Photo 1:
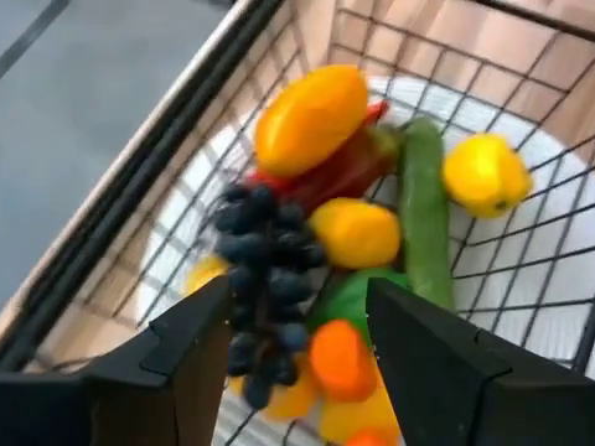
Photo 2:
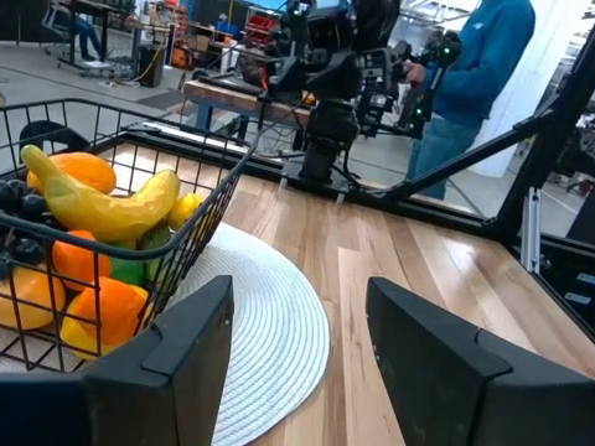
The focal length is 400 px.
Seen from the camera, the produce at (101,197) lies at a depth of 0.320 m.
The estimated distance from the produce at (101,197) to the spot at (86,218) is 0.023 m.
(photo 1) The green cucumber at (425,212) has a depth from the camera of 0.281 m.
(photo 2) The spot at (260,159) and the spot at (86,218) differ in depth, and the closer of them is the spot at (86,218).
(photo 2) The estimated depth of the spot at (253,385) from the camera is 0.298 m.
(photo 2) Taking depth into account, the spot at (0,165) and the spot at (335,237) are 2.651 m apart.
